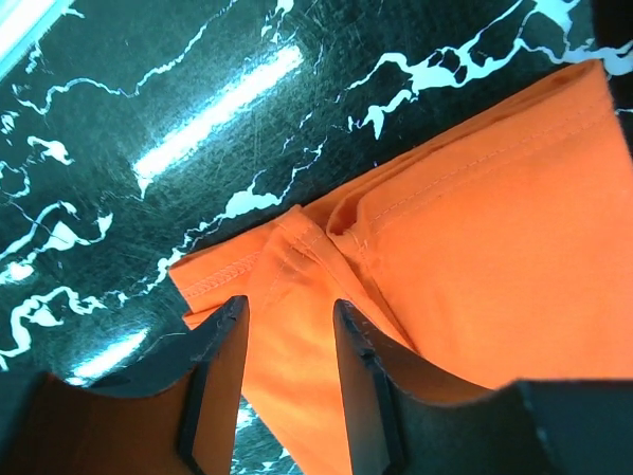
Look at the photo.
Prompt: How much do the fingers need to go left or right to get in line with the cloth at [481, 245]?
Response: 84 mm right

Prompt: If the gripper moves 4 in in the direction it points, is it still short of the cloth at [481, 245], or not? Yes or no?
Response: No

